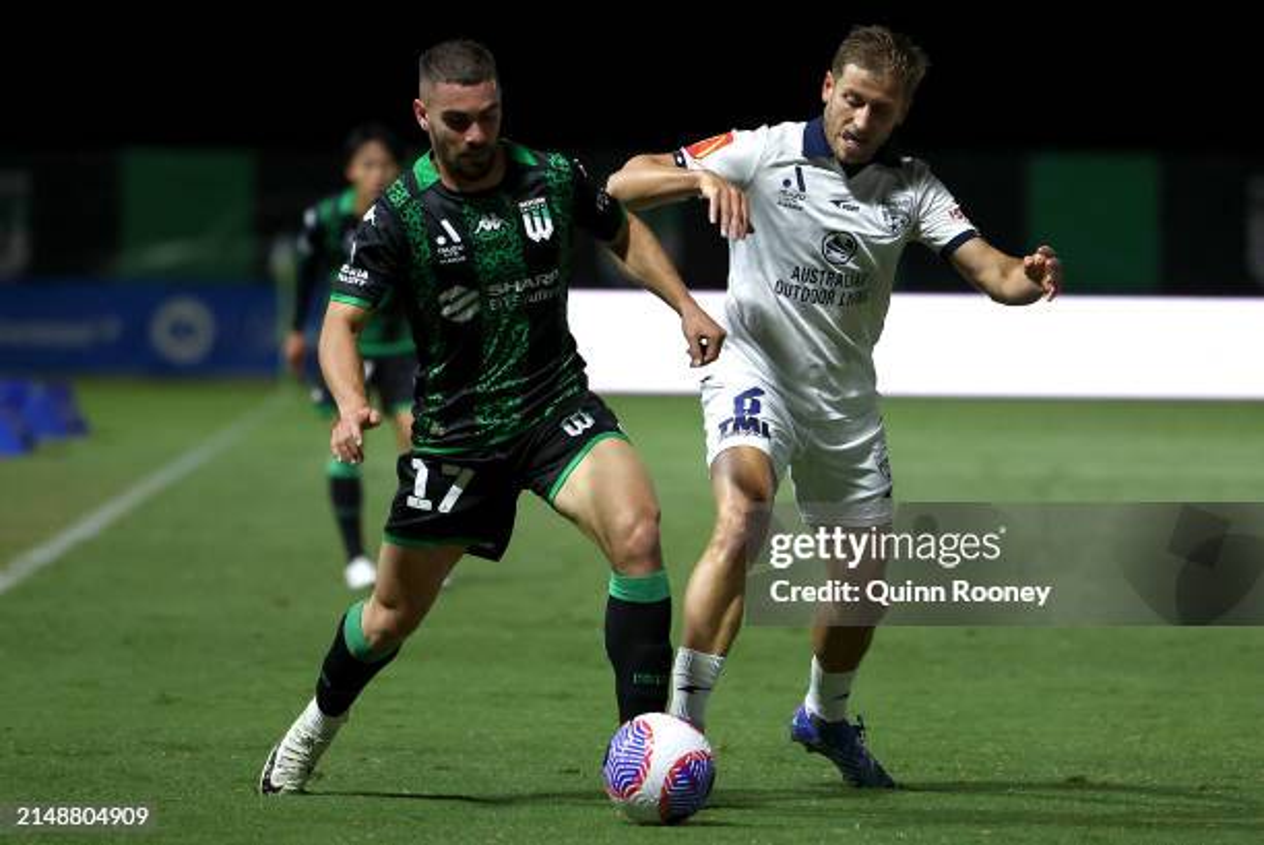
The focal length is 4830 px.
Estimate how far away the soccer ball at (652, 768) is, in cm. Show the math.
Opposite edges: (602, 768), (715, 768)
Actual size ≈ 29.3 cm
Size in the image = 715 - 602 = 113 px
Distance from the camera = focal length × actual size / size in the image = 4830 × 29.3 / 113 = 1252.4 cm
